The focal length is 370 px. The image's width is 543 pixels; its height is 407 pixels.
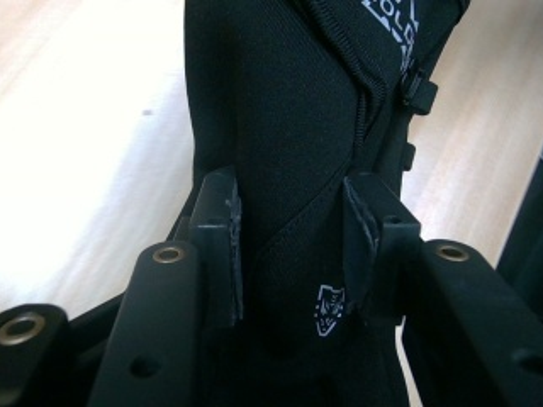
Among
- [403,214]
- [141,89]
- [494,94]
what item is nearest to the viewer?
[403,214]

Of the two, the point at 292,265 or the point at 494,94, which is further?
the point at 494,94

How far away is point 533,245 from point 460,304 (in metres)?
0.261

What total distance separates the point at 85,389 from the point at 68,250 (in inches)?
6.27

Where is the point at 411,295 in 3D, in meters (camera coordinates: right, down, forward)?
(0.029, 0.019, 0.077)

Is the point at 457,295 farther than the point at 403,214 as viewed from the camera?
No

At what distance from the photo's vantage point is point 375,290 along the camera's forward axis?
84 mm

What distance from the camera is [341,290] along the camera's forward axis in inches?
3.92

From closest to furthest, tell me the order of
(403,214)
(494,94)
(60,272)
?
1. (403,214)
2. (60,272)
3. (494,94)

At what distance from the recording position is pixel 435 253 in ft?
0.246

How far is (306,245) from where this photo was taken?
0.311 ft

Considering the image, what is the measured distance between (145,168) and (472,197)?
20.8cm

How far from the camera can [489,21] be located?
0.903 ft

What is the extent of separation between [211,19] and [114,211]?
0.495ft

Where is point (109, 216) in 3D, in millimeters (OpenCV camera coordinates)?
(-93, 7, 208)

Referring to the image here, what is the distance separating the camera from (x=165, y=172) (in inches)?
8.57

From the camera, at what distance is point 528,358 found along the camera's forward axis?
5.2 cm

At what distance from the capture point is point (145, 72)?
0.229 m

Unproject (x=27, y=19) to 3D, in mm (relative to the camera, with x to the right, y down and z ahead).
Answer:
(-153, -116, 226)

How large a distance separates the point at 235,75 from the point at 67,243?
0.533ft

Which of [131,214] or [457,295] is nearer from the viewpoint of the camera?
[457,295]

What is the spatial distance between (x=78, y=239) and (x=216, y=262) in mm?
156

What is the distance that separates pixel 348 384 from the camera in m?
0.100
